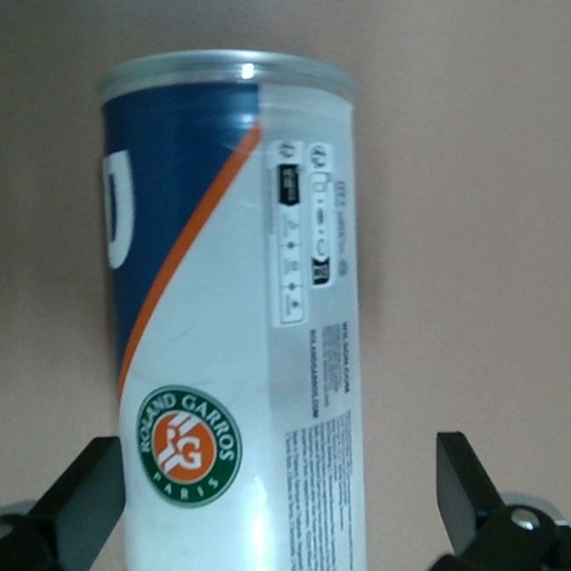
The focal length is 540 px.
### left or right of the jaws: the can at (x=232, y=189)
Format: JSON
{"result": "left"}

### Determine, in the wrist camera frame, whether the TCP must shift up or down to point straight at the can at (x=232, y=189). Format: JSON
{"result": "up"}

